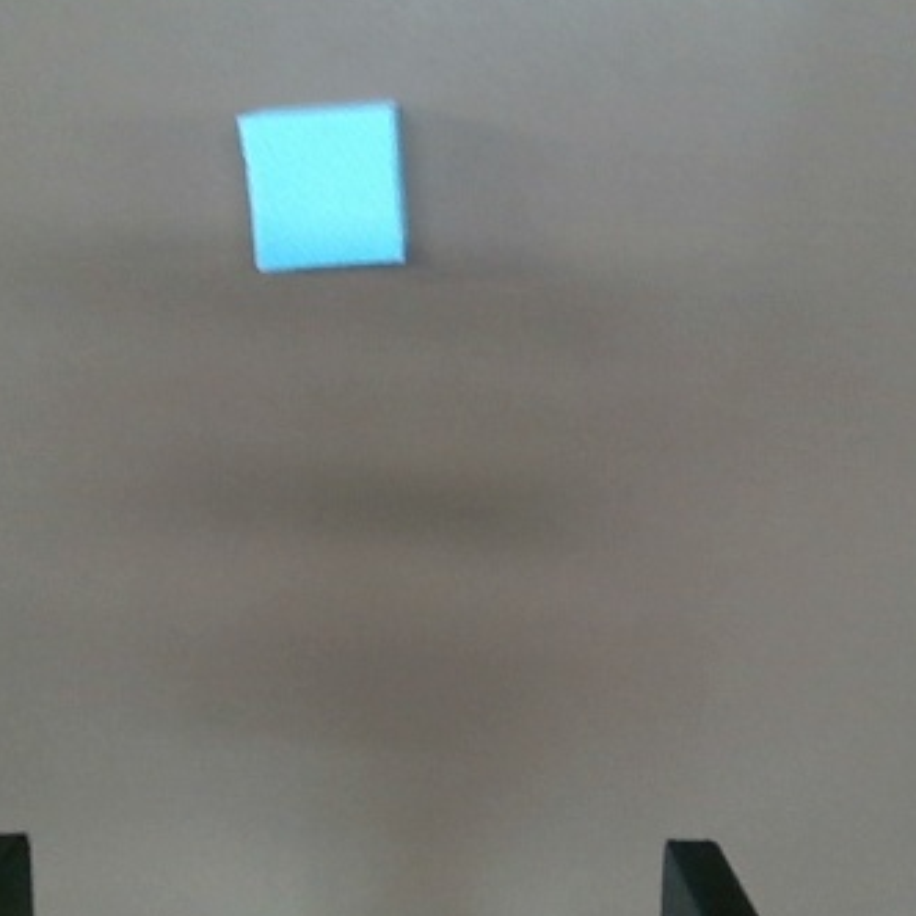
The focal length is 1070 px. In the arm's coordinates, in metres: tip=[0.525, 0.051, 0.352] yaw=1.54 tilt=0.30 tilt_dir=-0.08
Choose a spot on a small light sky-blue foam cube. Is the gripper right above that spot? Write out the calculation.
Small light sky-blue foam cube: pixel (321, 166)
Going straight down, the gripper lands at: (407, 300)
Error right in the image ≈ -0.031 m
Error up in the image ≈ 0.067 m
Image right, in the arm's axes = (cos(yaw), sin(yaw)) = (cos(1.54), sin(1.54)) = (0.031, 1.000)
Image up, in the arm's axes = (-sin(yaw), cos(yaw)) = (-1.000, 0.031)
Move = error right × image right + error up × image up = -0.031 × (0.031, 1.000) + 0.067 × (-1.000, 0.031) = (-0.068, -0.029) m
Goal = tip + move = (0.525, 0.051) + (-0.068, -0.029) = (0.457, 0.022) m
Distance to move = √((-0.068)² + (-0.029)²) = 0.074 m
Lined up (within 0.02 m)? 0.074 ≥ 0.02, so no
